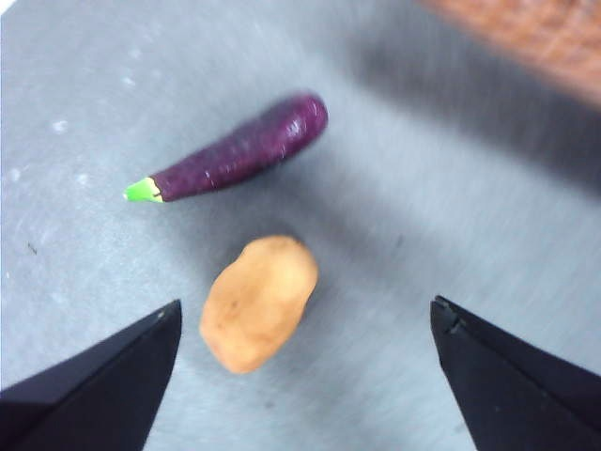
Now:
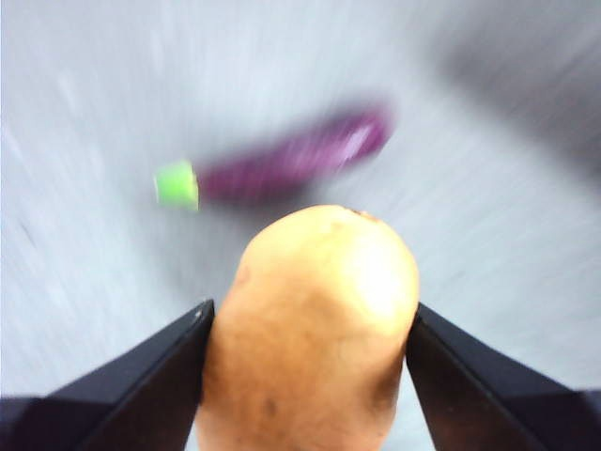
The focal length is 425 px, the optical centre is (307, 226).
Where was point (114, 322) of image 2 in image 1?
[106, 318]
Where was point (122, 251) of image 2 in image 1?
[109, 254]
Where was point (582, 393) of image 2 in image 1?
on the gripper
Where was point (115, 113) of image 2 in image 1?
[96, 133]
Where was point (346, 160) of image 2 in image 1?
[287, 143]
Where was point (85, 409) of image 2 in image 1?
on the gripper
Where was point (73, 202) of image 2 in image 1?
[67, 217]
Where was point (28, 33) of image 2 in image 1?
[20, 74]
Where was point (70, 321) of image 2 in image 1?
[71, 321]
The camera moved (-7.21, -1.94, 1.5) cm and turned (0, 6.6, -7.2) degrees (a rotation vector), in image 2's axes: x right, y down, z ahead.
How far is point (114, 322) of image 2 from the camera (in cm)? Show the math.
Match in image 1: (106, 318)
Lens distortion: small
Corrected for the turn = (106, 318) rotated by (0, -6.6, 7.2) degrees = (31, 293)
Parallax in x = 31 - 114 = -83 px
Pixels from centre = 31 - 307 = -276 px
Depth = (focal length * move right - pixels from centre * move ahead) / parallax = (425 * (-7.21) - (-276) * 1.5) / (-83) = (-3064.25 - (-414)) / (-83) = -2650.25 / (-83) = 31.9 cm
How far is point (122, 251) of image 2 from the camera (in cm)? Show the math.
Match in image 1: (109, 254)
Lens distortion: small
Corrected for the turn = (109, 254) rotated by (0, -6.6, 7.2) degrees = (44, 226)
Parallax in x = 44 - 122 = -78 px
Pixels from centre = 44 - 307 = -263 px
Depth = (focal length * move right - pixels from centre * move ahead) / parallax = (425 * (-7.21) - (-263) * 1.5) / (-78) = (-3064.25 - (-394.5)) / (-78) = -2669.75 / (-78) = 34.2 cm
